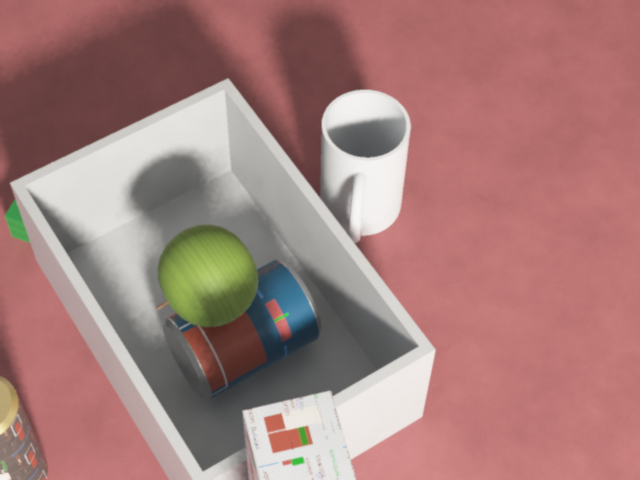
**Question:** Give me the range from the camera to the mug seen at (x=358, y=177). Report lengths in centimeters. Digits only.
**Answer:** 104.2

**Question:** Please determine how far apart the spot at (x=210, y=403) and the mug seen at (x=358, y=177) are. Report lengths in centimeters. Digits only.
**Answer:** 22.0

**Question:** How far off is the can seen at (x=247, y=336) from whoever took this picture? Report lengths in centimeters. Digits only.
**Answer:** 99.6

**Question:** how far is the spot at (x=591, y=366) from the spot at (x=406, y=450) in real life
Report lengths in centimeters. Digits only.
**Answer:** 17.5

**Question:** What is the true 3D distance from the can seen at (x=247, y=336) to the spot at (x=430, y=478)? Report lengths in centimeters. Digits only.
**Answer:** 18.4

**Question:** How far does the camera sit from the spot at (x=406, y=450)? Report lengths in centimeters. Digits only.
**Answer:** 102.2

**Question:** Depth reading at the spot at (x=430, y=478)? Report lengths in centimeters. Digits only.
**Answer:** 101.0

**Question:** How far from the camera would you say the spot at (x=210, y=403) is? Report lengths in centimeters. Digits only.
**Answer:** 103.8

